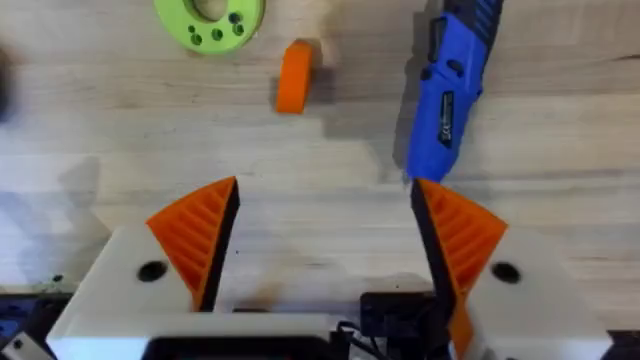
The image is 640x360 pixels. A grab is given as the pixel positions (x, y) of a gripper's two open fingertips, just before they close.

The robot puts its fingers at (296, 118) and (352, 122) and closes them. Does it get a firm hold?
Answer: No

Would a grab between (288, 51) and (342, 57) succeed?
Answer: No

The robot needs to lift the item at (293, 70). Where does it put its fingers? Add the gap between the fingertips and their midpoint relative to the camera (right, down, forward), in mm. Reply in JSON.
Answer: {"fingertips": [[268, 75], [321, 81]], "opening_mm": 42, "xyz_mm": [-23, -75, 287]}

